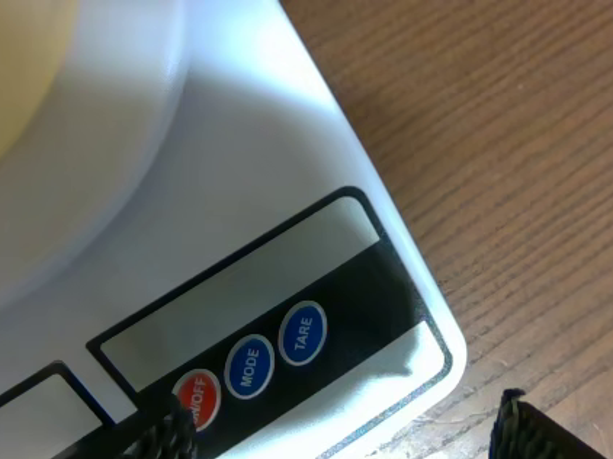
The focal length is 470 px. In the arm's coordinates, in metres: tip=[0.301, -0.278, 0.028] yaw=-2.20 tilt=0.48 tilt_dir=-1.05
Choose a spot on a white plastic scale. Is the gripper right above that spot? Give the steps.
White plastic scale: at (220, 283)
Going straight down, the gripper lands at: (327, 399)
Offset right in the picture ≈ -0.025 m
Offset up in the picture ≈ 0.029 m
Picture right, in the arm's axes = (cos(yaw), sin(yaw)) = (cos(-2.20), sin(-2.20)) = (-0.589, -0.808)
Picture up, in the arm's axes = (-sin(yaw), cos(yaw)) = (0.808, -0.589)
Move = offset right × picture right + offset up × picture up = -0.025 × (-0.589, -0.808) + 0.029 × (0.808, -0.589) = (0.038, 0.003) m
New position = tip + move = (0.301, -0.278) + (0.038, 0.003) = (0.339, -0.275) m
Distance to move = √(0.038² + 0.003²) = 0.038 m
Lined up (within 0.02 m)? 0.038 ≥ 0.02, so no
